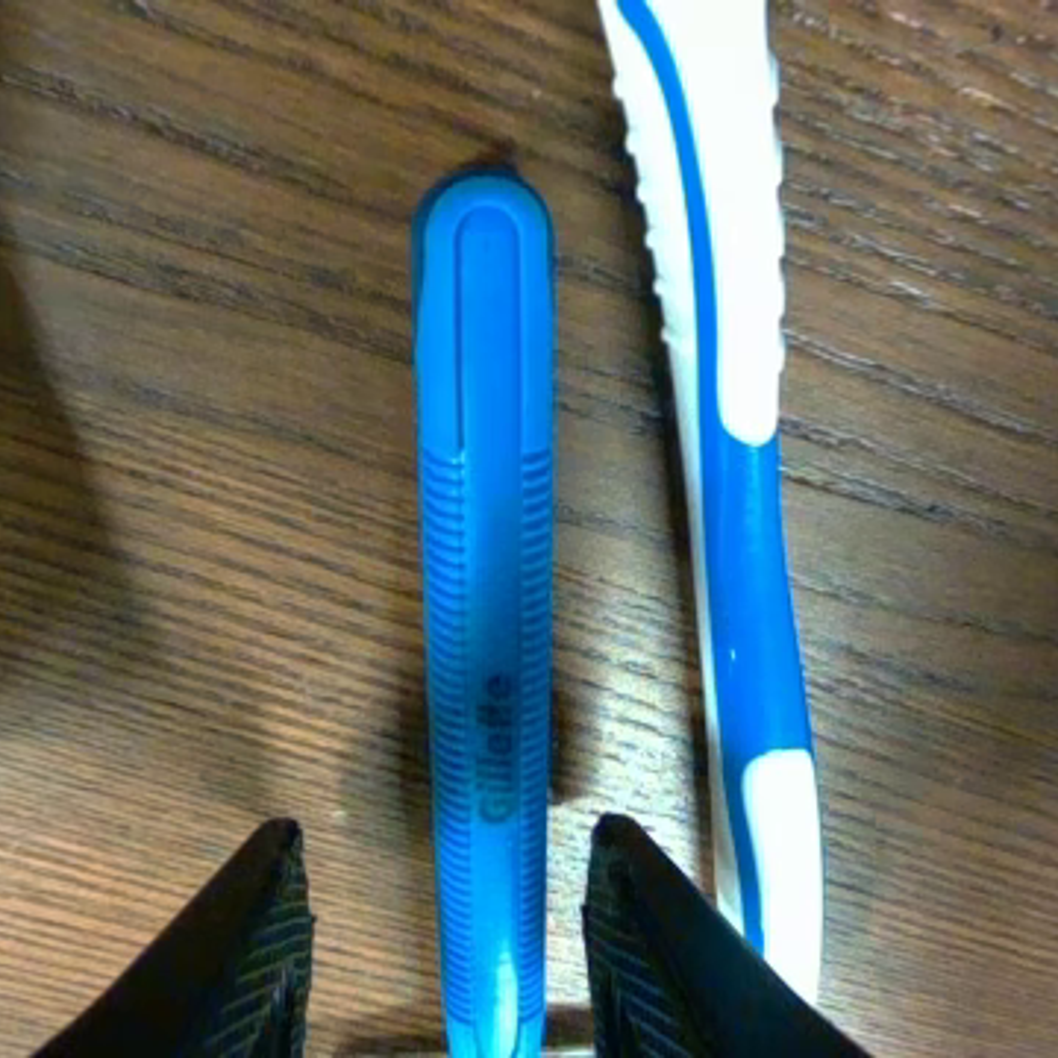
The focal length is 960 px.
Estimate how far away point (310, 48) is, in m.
0.07
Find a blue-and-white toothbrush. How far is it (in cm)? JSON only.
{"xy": [692, 54], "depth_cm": 6.0}
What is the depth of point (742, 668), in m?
0.08
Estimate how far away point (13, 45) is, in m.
0.07
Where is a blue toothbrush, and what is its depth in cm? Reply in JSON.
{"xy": [483, 221], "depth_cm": 6.8}
